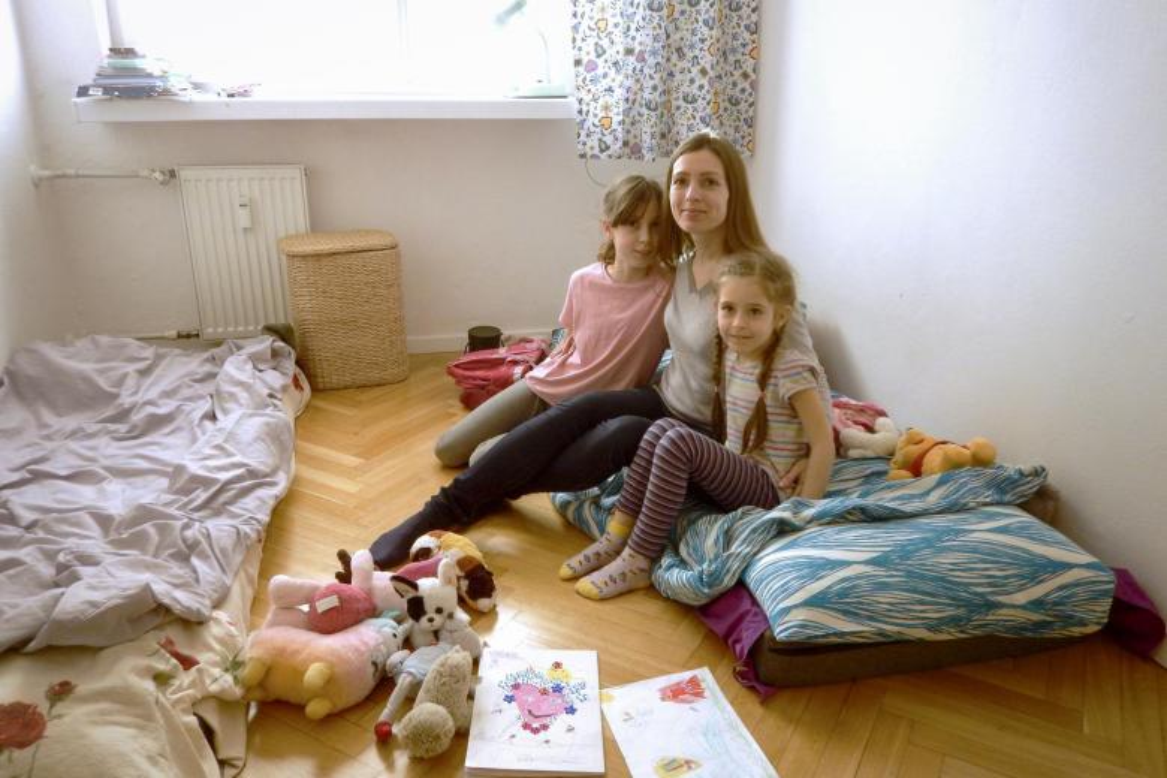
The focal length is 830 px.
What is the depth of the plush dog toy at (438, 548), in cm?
170.4
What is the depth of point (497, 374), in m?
2.760
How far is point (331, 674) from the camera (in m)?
1.436
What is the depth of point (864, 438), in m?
2.033
